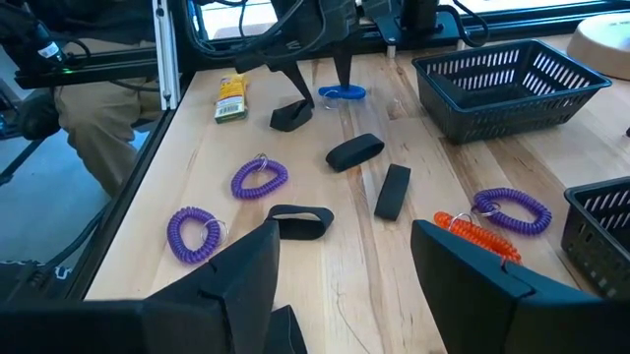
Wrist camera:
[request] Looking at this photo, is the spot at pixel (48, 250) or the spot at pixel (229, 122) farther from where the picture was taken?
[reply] spot at pixel (48, 250)
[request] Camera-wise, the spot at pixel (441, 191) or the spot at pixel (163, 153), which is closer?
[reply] spot at pixel (441, 191)
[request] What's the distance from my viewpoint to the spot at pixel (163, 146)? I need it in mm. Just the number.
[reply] 370
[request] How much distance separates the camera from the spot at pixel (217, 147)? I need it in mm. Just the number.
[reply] 359
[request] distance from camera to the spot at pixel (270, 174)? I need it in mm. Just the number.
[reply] 320
